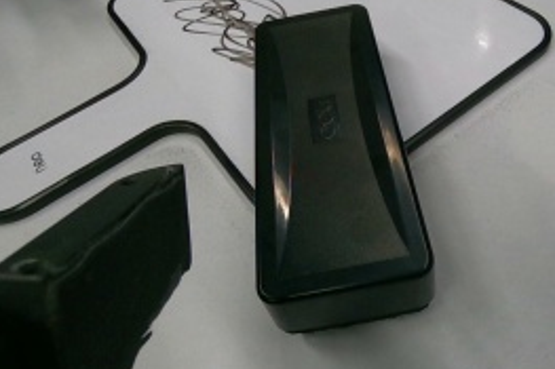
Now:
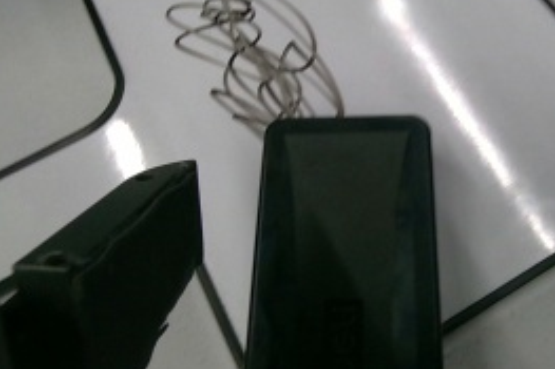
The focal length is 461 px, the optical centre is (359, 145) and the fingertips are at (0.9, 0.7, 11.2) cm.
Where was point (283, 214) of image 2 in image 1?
[273, 64]
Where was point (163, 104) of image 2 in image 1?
[176, 63]
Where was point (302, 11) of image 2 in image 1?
out of view
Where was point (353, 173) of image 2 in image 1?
[318, 37]
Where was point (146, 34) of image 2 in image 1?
[161, 28]
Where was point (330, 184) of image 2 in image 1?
[303, 45]
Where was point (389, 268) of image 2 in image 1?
[352, 84]
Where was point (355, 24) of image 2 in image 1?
out of view
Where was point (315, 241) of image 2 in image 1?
[296, 73]
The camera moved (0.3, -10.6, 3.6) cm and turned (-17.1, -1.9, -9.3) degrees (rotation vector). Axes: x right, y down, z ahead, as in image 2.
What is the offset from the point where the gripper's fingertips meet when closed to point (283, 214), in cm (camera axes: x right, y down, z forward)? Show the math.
In image 1: (273, 64)
Lens distortion: small
With the camera's turn undone = (273, 64) rotated by (17.1, 1.9, 9.3) degrees = (308, -103)
Parallax in y = -103 - 214 = -317 px
Pixels from centre = -103 - 145 = -248 px
Depth = (focal length * move down - pixels from centre * move ahead) / parallax = (461 * (-10.6) - (-248) * 3.6) / (-317) = (-4886.6 - (-892.8)) / (-317) = -3993.8 / (-317) = 12.6 cm
Right of the camera = (x - centre x) * depth / focal length = (283 - 359) * 12.6 / 461 = -2.1 cm
Down from the camera = (y - centre y) * depth / focal length = (214 - 145) * 12.6 / 461 = 1.9 cm
From the fingertips = (right, down, depth) - fingertips = (-2.1, 1.9, 12.6) - (0.9, 0.7, 11.2) = (-3.0, 1.2, 1.4) cm
Between the fingers? maybe
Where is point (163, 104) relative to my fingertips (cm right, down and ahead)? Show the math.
In image 1: (176, 63)
Lens distortion: small
With the camera's turn undone = (176, 63) rotated by (17.1, 1.9, 9.3) degrees = (203, -121)
Parallax in y = -121 - 104 = -225 px
Pixels from centre = -121 - 145 = -266 px
Depth = (focal length * move down - pixels from centre * move ahead) / parallax = (461 * (-10.6) - (-266) * 3.6) / (-225) = (-4886.6 - (-957.6)) / (-225) = -3929 / (-225) = 17.5 cm
Right of the camera = (x - centre x) * depth / focal length = (163 - 359) * 17.5 / 461 = -7.4 cm
Down from the camera = (y - centre y) * depth / focal length = (104 - 145) * 17.5 / 461 = -1.6 cm
From the fingertips = (right, down, depth) - fingertips = (-7.4, -1.6, 17.5) - (0.9, 0.7, 11.2) = (-8.3, -2.3, 6.3) cm
Between the fingers? no
